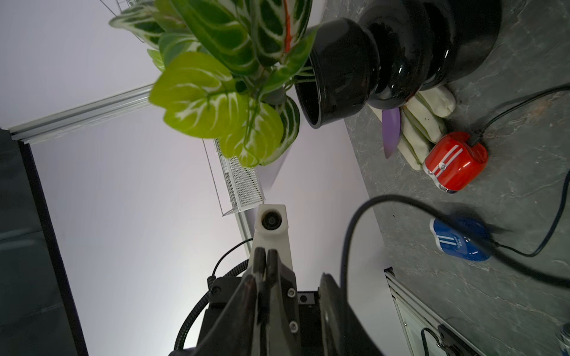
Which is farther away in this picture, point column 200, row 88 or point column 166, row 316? point column 166, row 316
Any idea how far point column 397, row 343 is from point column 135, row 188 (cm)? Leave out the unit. 92.9
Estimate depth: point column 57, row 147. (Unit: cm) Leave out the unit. 61.1
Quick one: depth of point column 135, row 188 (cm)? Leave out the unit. 61.5
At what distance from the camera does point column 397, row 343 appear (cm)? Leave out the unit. 62.2
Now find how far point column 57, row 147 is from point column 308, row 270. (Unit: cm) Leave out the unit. 85.0
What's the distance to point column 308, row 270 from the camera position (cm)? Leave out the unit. 61.7
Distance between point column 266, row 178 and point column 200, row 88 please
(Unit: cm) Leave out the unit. 54.3
